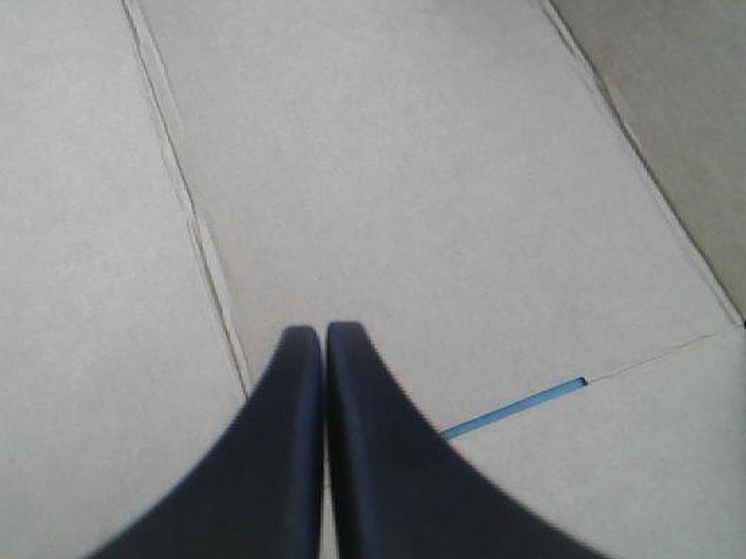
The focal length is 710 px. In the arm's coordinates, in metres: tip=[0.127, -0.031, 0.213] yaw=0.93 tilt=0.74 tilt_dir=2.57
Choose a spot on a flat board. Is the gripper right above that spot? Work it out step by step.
Flat board: pixel (364, 140)
Spot straight below the gripper: (349, 424)
Gap right in the picture ~ 0.011 m
Gap up in the picture ~ 0.116 m
Picture right, in the arm's axes = (cos(yaw), sin(yaw)) = (cos(0.93), sin(0.93)) = (0.598, 0.802)
Picture up, in the arm's axes = (-sin(yaw), cos(yaw)) = (-0.802, 0.598)
Move = gap right * picture right + gap up * picture up = 0.011 * (0.598, 0.802) + 0.116 * (-0.802, 0.598) = (-0.086, 0.078) m
New position = tip + move = (0.127, -0.031) + (-0.086, 0.078) = (0.041, 0.047) m
Distance to move = sqrt((-0.086)**2 + 0.078**2) = 0.116 m
Lined up (within 0.02 m)? 0.116 >= 0.02, so no
